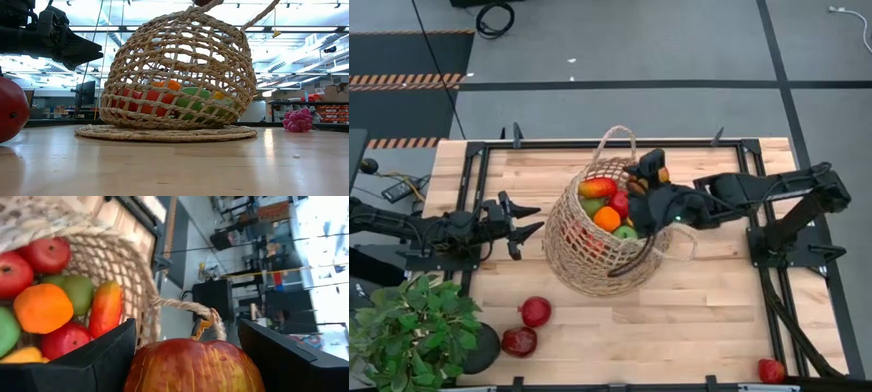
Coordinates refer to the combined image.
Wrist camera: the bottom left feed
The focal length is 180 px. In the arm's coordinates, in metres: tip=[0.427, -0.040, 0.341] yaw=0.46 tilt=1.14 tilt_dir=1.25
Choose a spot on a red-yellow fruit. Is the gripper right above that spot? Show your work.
Red-yellow fruit: at (190, 365)
Where the gripper would land: (16, 343)
Error right in the picture ≈ -0.030 m (as if seen from straight overhead; perspective puts the point's pixel right of the landing spot)
Error up in the picture ≈ -0.023 m
Picture right, in the arm's axes = (cos(yaw), sin(yaw)) = (cos(0.46), sin(0.46)) = (0.896, 0.444)
Picture up, in the arm's axes = (-sin(yaw), cos(yaw)) = (-0.444, 0.896)
Move = error right × picture right + error up × picture up = -0.030 × (0.896, 0.444) + (-0.023) × (-0.444, 0.896) = (-0.017, -0.034) m
Goal = tip + move = (0.427, -0.040) + (-0.017, -0.034) = (0.410, -0.074) m
Distance to move = √((-0.017)² + (-0.034)²) = 0.038 m
Lined up (within 0.02 m)? 0.038 ≥ 0.02, so no
